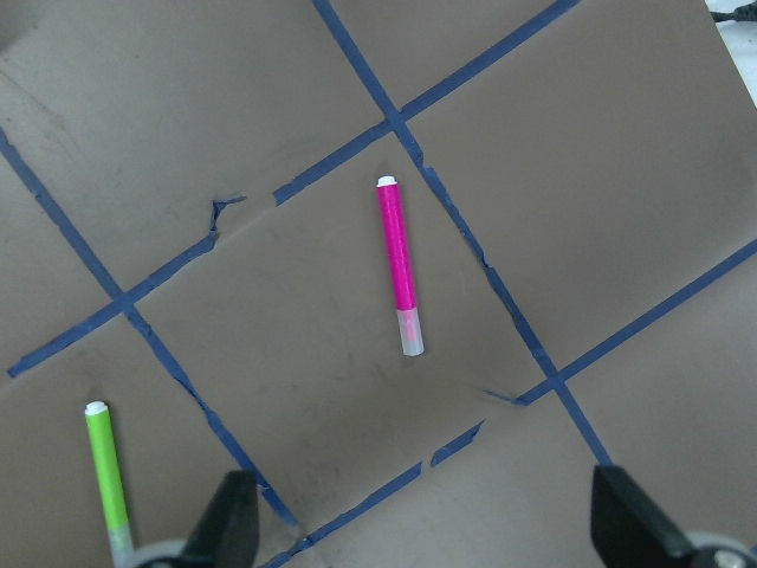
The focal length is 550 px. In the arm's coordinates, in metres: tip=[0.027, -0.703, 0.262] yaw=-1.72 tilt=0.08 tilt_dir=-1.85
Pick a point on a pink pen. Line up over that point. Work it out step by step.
Pink pen: pixel (387, 188)
Where the gripper would land: (370, 325)
Gap right in the picture: about 0.014 m
Gap up in the picture: about 0.103 m
Picture right, in the arm's axes = (cos(yaw), sin(yaw)) = (cos(-1.72), sin(-1.72)) = (-0.149, -0.989)
Picture up, in the arm's axes = (-sin(yaw), cos(yaw)) = (0.989, -0.149)
Move = gap right * picture right + gap up * picture up = 0.014 * (-0.149, -0.989) + 0.103 * (0.989, -0.149) = (0.100, -0.029) m
Goal = tip + move = (0.027, -0.703) + (0.100, -0.029) = (0.127, -0.732) m
Distance to move = sqrt(0.100^2 + (-0.029)^2) = 0.104 m
Lined up before the move (within 0.02 m)? 0.104 >= 0.02, so no
